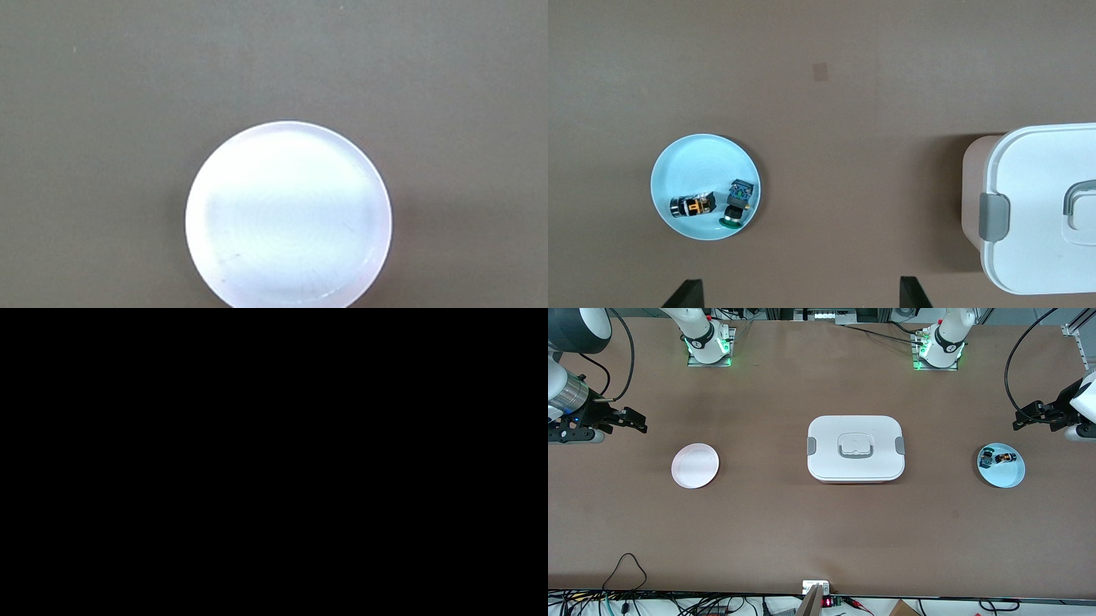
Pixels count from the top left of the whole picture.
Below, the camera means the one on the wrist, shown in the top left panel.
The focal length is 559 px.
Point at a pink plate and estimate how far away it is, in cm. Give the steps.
Pixel: (290, 221)
Opposite edges: (216, 150), (361, 295)
Size in pixels = √((361 - 216)² + (295 - 150)²) = 205 px
Actual size ≈ 18.8 cm
Distance from the camera = focal length × actual size / size in pixels = 559 × 18.8 / 205 = 51.3 cm
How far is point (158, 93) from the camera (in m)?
0.504
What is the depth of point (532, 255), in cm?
52.3
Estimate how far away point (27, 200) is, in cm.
52.1
